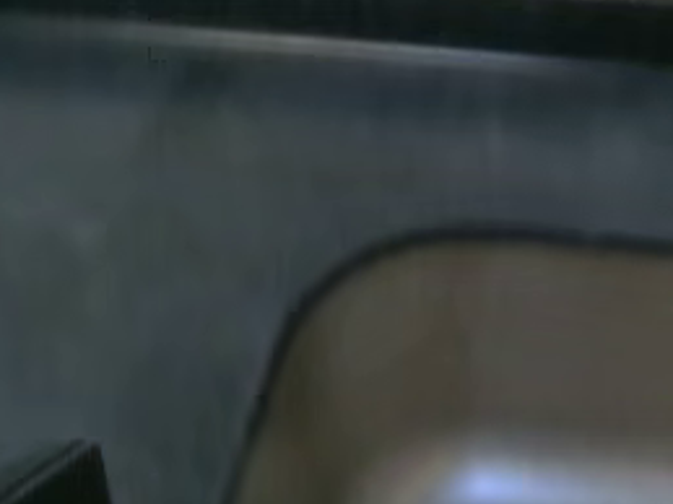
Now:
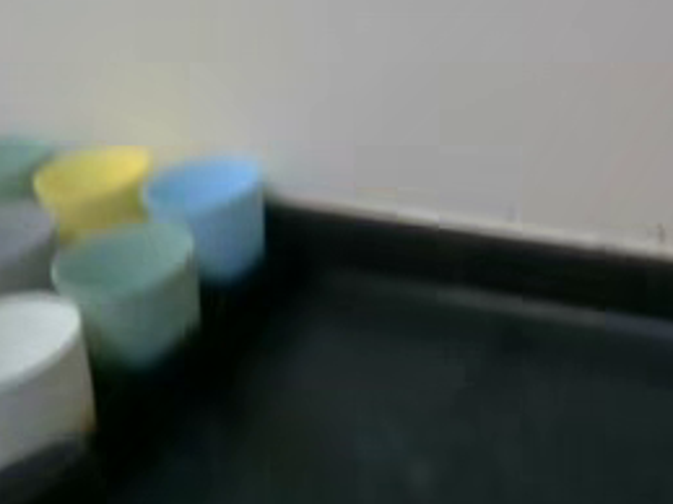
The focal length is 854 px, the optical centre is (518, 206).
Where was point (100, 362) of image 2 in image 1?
out of view
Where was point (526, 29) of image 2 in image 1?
out of view
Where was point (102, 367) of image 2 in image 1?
out of view
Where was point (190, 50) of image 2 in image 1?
out of view
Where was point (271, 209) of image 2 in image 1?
out of view
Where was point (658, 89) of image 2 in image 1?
out of view
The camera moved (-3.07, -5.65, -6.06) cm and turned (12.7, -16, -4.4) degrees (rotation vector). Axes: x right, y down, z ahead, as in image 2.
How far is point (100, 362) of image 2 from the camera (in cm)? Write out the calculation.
Same point in image 1: out of view, so can't triangulate
Estimated depth ~ 47.7 cm
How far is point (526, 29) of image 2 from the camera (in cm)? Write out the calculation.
Same point in image 1: out of view, so can't triangulate
Estimated depth ~ 49.6 cm
